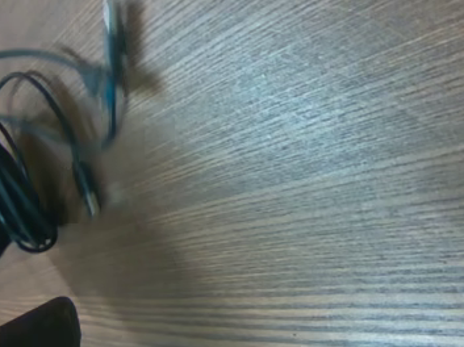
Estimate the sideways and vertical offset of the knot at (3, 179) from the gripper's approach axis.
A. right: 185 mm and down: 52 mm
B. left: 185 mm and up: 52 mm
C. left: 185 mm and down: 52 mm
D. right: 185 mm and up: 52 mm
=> C
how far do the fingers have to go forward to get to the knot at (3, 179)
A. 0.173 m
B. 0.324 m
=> A
